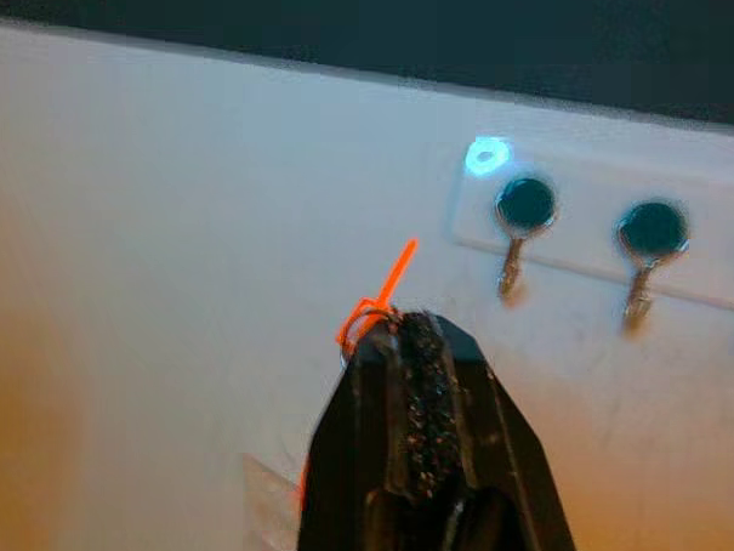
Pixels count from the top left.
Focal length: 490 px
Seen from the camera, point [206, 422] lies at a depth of 0.200 metres.
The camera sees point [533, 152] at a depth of 0.178 metres.
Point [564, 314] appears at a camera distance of 0.170 metres.
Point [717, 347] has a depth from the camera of 0.157 metres.
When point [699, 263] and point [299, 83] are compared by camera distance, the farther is point [299, 83].
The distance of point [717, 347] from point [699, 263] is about 0.027 metres.
